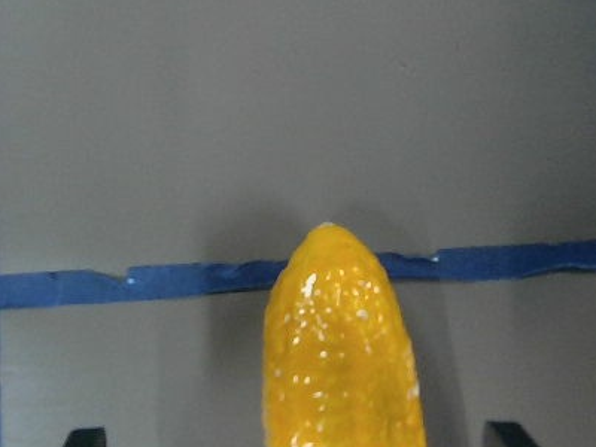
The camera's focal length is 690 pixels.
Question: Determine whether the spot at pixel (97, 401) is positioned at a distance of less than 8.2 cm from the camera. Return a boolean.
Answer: False

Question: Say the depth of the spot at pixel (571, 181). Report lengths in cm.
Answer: Roughly 20.6 cm.

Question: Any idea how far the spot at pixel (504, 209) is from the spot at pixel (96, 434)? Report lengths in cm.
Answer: Roughly 12.8 cm.

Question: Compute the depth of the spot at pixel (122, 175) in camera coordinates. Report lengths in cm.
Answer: Roughly 19.1 cm.

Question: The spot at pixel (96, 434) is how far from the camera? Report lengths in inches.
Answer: Roughly 5.5 in.

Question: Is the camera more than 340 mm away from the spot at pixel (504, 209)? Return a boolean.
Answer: False

